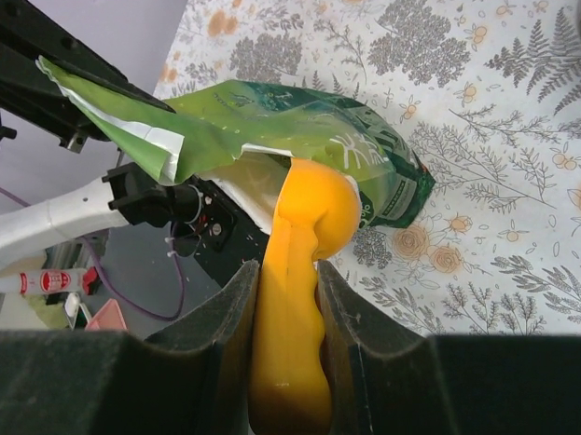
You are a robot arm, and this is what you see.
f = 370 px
As far as I can tell, pixel x=210, y=129 is 25.0 centimetres from the camera.
The depth of pixel x=534, y=64 minus the depth of pixel x=93, y=359 comes out to 30.0 centimetres.
From the viewpoint of this photo, pixel x=174, y=85 is 71.0 centimetres away.
Along the camera's viewing axis, pixel x=112, y=315 is 79.2 centimetres out.
The z-distance from the camera to pixel x=561, y=32 is 32.2 centimetres.
Measured point to point, pixel x=534, y=64 and pixel x=210, y=129 are 30.2 centimetres apart.
As far as I can tell, pixel x=263, y=137 is 25.9 centimetres from the camera.
